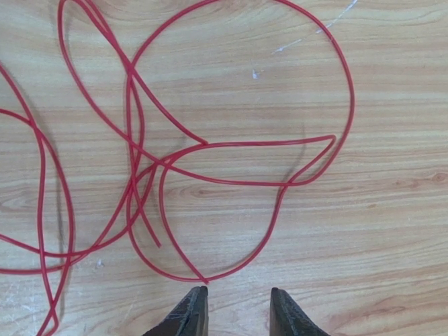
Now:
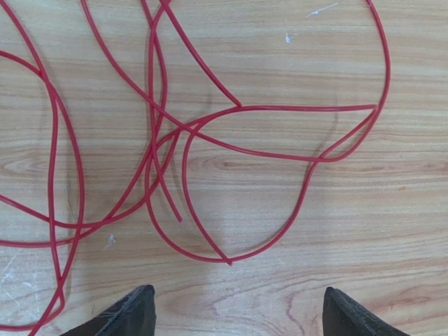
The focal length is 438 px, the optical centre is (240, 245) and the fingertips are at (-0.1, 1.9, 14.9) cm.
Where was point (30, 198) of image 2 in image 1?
[25, 231]
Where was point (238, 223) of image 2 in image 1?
[214, 245]
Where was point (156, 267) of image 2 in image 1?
[141, 288]
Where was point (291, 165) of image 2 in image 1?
[262, 190]
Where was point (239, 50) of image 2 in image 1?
[210, 89]
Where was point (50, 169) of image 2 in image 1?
[39, 205]
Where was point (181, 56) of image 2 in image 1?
[156, 97]
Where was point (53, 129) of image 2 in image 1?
[41, 170]
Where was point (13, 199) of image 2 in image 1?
[5, 233]
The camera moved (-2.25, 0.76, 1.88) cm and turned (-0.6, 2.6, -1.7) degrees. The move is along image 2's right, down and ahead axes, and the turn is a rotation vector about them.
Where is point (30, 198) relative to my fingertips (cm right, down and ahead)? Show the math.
Match in image 1: (25, 231)
Lens distortion: small
Without the rotation = (25, 231) rotated by (0.6, -2.6, 1.7) degrees = (0, 219)
Parallax in x = 0 - 30 = -30 px
Pixels from centre = 0 - 240 = -240 px
Depth = (focal length * move right - pixels from centre * move ahead) / parallax = (438 * (-2.25) - (-240) * 1.88) / (-30) = (-985.5 - (-451.2)) / (-30) = -534.3 / (-30) = 17.8 cm
Right of the camera = (x - centre x) * depth / focal length = (30 - 240) * 17.8 / 438 = -8.5 cm
Down from the camera = (y - centre y) * depth / focal length = (198 - 245) * 17.8 / 438 = -1.9 cm
From the fingertips = (right, down, depth) - fingertips = (-8.5, -1.9, 17.8) - (-0.1, 1.9, 14.9) = (-8.4, -3.8, 2.9) cm
Between the fingers? no
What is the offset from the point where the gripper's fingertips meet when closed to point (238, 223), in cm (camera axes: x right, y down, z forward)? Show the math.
Match in image 1: (214, 245)
Lens distortion: small
Without the rotation = (214, 245) rotated by (0.6, -2.6, 1.7) degrees = (194, 239)
Parallax in x = 194 - 238 = -44 px
Pixels from centre = 194 - 240 = -46 px
Depth = (focal length * move right - pixels from centre * move ahead) / parallax = (438 * (-2.25) - (-46) * 1.88) / (-44) = (-985.5 - (-86.48)) / (-44) = -899.02 / (-44) = 20.4 cm
Right of the camera = (x - centre x) * depth / focal length = (238 - 240) * 20.4 / 438 = -0.1 cm
Down from the camera = (y - centre y) * depth / focal length = (223 - 245) * 20.4 / 438 = -1.0 cm
From the fingertips = (right, down, depth) - fingertips = (-0.1, -1.0, 20.4) - (-0.1, 1.9, 14.9) = (0.0, -2.9, 5.5) cm
Between the fingers? no
